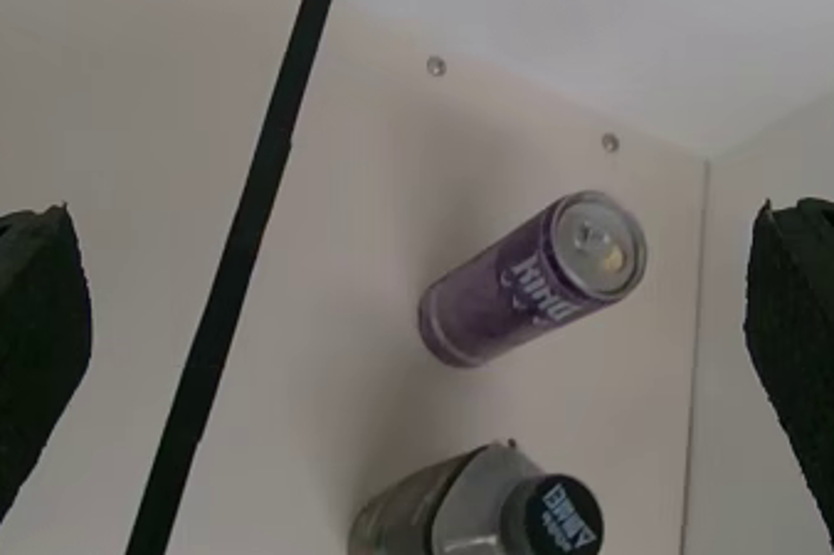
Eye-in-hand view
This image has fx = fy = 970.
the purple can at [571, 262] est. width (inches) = 2.0
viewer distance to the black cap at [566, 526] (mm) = 385
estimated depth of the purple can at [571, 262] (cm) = 45.5
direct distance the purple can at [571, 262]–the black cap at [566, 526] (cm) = 12.1
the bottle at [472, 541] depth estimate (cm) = 40.2
